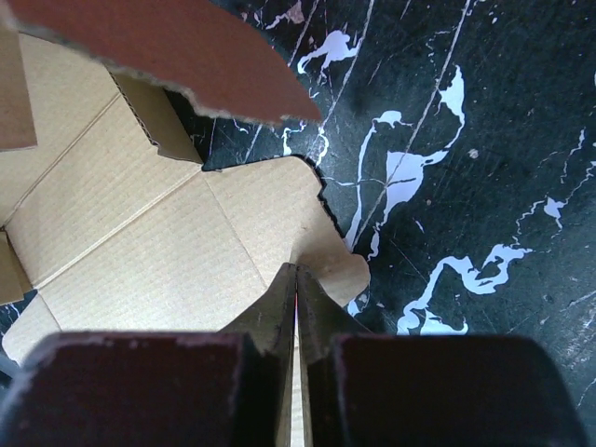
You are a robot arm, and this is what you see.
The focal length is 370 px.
How big is the sideways gap from the hand to the paper box located at x=140, y=233, and which way (cm)? A rough figure will do.
Answer:
Left 8 cm.
How far ahead, along the approach direction, is the paper box located at x=140, y=233 from the gripper fingers (cm)? A rough figure will do.
Answer:
Approx. 4 cm.
